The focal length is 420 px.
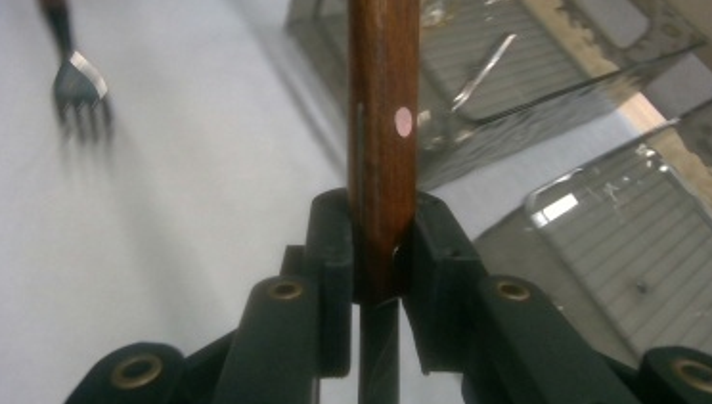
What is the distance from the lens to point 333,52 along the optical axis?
0.788 ft

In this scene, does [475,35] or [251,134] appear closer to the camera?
[251,134]

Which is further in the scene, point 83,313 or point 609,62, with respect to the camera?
point 609,62

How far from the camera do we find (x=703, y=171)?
33.6 centimetres

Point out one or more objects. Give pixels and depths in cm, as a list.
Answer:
- fork (77, 81): 20.4 cm

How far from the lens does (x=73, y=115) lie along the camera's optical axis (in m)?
0.200

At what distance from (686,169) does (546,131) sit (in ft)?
0.504

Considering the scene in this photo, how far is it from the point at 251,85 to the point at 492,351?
223 millimetres

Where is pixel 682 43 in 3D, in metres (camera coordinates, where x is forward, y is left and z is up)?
(0.317, -0.243, 0.119)

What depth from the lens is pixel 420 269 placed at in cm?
8.2

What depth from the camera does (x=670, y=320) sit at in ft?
0.900

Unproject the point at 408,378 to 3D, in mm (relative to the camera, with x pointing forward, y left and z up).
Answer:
(199, -25, -83)

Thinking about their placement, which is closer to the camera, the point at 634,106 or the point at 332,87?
the point at 332,87

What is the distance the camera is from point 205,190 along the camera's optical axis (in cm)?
20.7

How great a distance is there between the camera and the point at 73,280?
16.9 centimetres

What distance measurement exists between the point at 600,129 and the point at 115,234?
0.354 m

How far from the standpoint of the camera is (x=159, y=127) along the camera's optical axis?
214 mm

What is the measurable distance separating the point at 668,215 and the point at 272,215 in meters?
0.301
